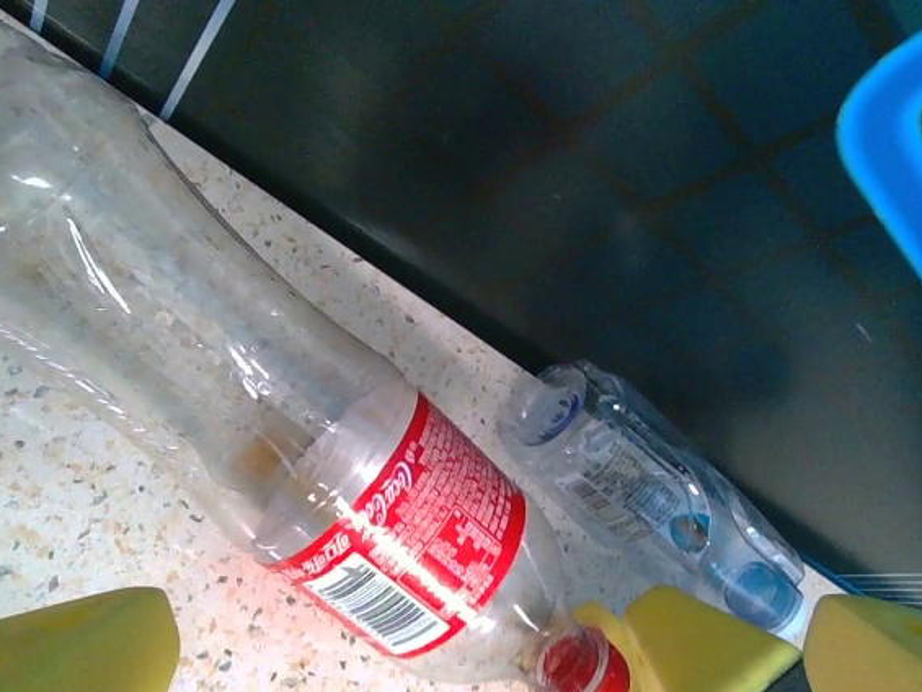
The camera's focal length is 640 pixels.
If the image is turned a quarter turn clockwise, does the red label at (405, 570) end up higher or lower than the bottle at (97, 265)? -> lower
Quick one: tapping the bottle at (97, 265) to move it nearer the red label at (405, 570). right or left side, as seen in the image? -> left
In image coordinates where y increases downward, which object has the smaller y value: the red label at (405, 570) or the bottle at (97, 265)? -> the bottle
